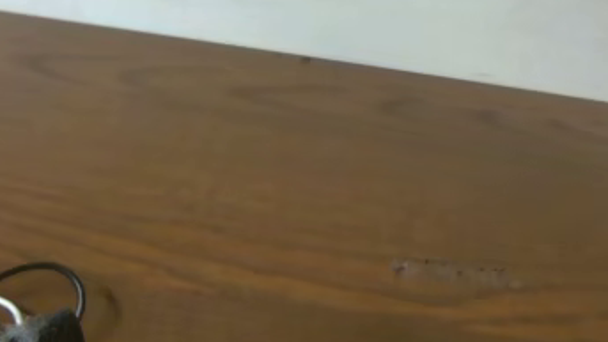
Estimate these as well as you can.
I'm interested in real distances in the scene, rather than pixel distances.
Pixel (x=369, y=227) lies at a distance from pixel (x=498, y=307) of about 9.8 cm.
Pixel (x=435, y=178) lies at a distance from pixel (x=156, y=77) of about 27.3 cm.
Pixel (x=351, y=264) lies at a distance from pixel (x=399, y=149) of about 14.8 cm.
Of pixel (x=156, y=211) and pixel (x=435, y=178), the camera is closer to pixel (x=156, y=211).
